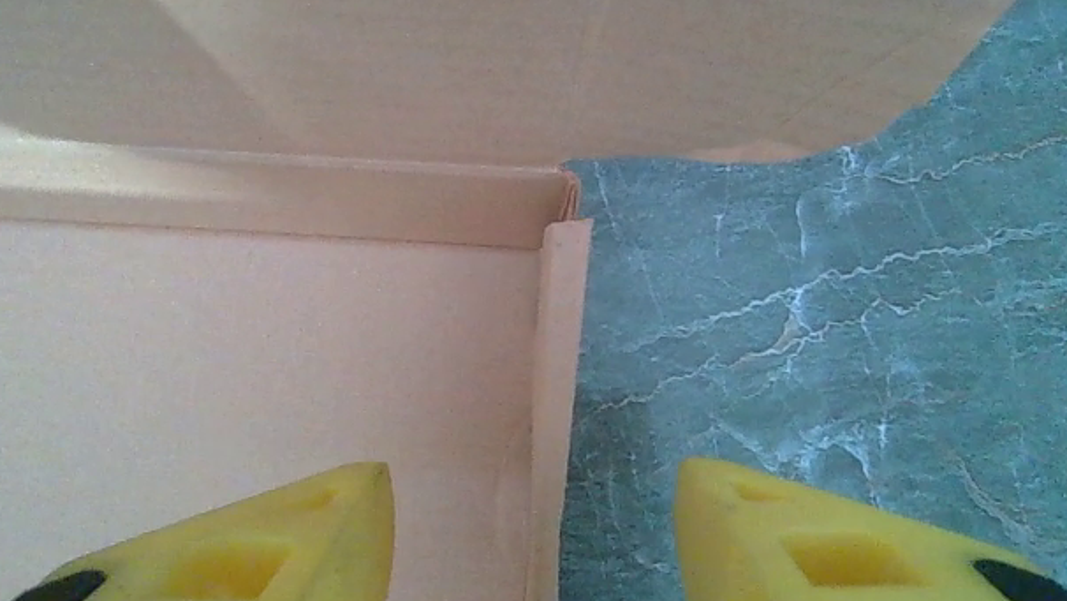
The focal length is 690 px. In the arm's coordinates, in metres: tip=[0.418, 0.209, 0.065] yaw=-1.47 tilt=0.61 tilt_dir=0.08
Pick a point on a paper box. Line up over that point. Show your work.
Paper box: pixel (224, 376)
Going straight down, the gripper lands at: (528, 441)
Gap right in the image ≈ -0.061 m
Gap up in the image ≈ 0.012 m
Image right, in the arm's axes = (cos(yaw), sin(yaw)) = (cos(-1.47), sin(-1.47)) = (0.101, -0.995)
Image up, in the arm's axes = (-sin(yaw), cos(yaw)) = (0.995, 0.101)
Move = gap right × image right + gap up × image up = -0.061 × (0.101, -0.995) + 0.012 × (0.995, 0.101) = (0.006, 0.062) m
Goal = tip + move = (0.418, 0.209) + (0.006, 0.062) = (0.424, 0.271) m
Distance to move = √(0.006² + 0.062²) = 0.062 m
Lined up before moving (within 0.02 m)? 0.062 ≥ 0.02, so no
